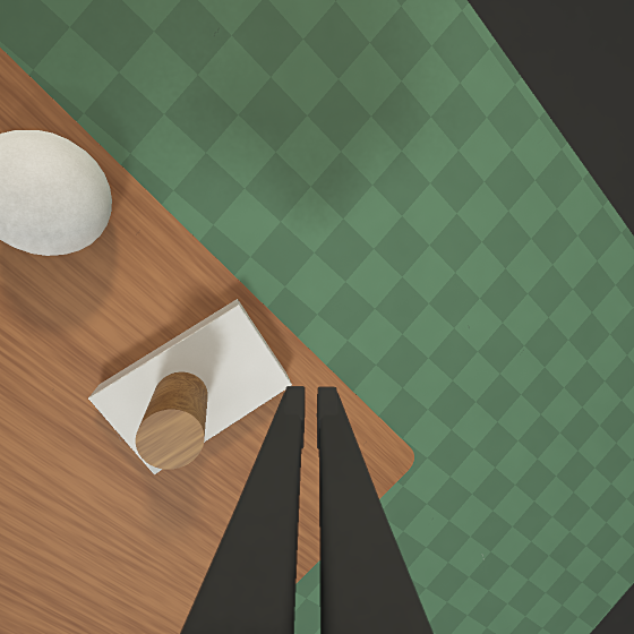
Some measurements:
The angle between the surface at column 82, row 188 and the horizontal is 50 deg.
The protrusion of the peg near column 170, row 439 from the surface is 5 cm.
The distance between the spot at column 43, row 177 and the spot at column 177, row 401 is 10 cm.
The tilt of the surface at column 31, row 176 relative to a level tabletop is 16 deg.
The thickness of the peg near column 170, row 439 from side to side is 3 cm.
